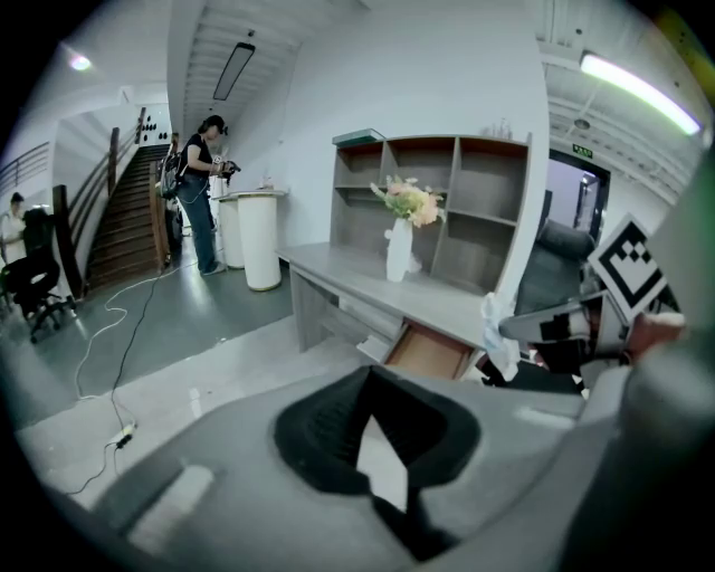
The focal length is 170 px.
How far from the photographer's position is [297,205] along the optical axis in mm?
1315

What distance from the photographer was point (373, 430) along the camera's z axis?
0.685 metres

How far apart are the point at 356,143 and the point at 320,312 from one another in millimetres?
1001

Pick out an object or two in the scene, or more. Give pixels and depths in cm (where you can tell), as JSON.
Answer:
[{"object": "person", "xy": [206, 184]}, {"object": "white pillar", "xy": [261, 237], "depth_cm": 111.5}, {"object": "drawer", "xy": [431, 352], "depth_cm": 45.8}]

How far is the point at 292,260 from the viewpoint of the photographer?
2.309ft

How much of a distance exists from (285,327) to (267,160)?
5.971 feet

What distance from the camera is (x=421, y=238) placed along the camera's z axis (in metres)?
0.776

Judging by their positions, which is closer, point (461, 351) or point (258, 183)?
point (461, 351)

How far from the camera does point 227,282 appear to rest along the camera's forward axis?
1310 millimetres

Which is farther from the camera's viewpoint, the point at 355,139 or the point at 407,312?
the point at 355,139

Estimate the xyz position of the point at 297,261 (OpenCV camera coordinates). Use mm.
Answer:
(-271, -93, 675)

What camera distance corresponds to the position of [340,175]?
86.0cm

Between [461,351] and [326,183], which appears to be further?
[326,183]

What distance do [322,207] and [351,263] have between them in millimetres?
664

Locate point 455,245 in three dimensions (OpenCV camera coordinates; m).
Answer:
(0.407, -0.173, 0.685)

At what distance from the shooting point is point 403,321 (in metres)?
0.480

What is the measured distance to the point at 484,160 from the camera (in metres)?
0.496

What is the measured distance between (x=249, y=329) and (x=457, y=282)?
1.094 metres
